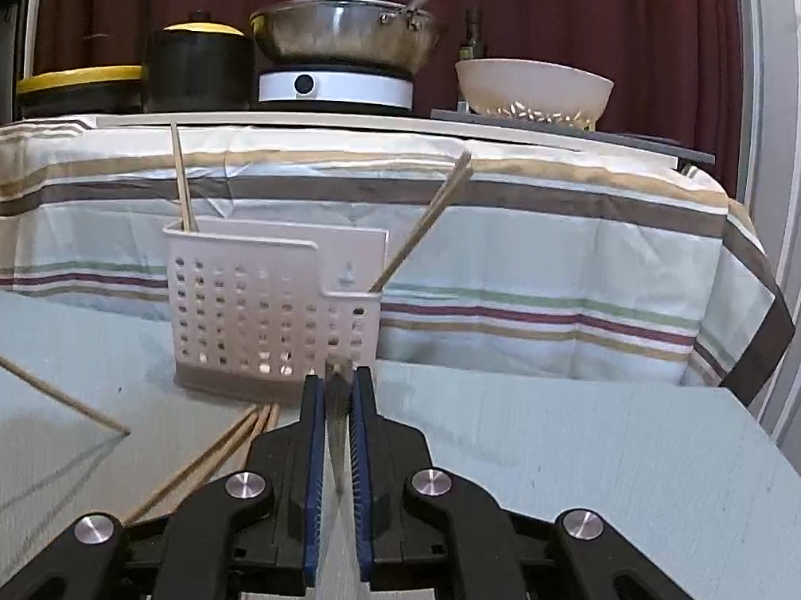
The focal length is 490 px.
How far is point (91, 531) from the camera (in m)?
0.06
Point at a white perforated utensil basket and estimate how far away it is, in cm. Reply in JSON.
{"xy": [262, 300], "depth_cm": 38.9}
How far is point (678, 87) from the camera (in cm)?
73.7
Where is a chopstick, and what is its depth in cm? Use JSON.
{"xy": [460, 171], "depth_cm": 30.7}
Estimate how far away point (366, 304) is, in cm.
38.5
